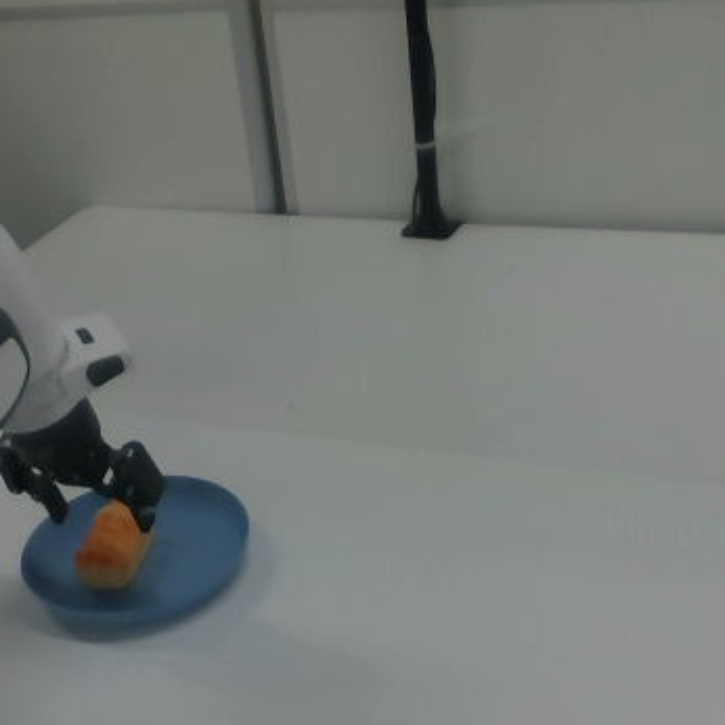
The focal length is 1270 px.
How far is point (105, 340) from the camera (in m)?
1.04
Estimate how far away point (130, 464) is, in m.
1.08
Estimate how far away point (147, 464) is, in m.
1.11
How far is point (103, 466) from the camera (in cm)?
109.7
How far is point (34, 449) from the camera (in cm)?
105.8
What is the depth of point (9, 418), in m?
1.02
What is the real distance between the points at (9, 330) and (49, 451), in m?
0.15
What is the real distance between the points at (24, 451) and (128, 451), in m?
0.09
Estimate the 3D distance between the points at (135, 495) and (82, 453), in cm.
7.2
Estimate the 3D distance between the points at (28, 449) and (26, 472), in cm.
11.9
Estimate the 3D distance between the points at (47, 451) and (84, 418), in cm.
4.2
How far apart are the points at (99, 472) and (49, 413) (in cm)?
9.6
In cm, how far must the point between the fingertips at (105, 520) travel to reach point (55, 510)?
4.8
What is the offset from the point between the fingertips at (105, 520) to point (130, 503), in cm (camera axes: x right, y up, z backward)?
3.1, 1.6, 5.9
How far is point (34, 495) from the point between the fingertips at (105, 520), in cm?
7.0
